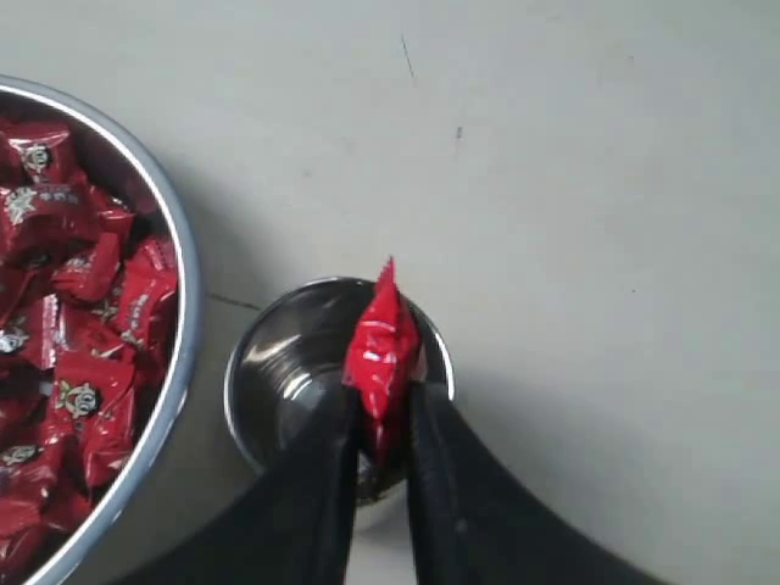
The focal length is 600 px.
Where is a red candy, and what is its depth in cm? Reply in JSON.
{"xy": [82, 279], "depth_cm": 23.2}
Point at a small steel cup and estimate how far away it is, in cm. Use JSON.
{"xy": [288, 358], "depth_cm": 19.5}
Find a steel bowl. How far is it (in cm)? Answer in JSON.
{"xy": [117, 163], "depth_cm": 25.3}
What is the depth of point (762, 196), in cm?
30.9
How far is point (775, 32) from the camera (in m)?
0.362
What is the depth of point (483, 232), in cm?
28.7
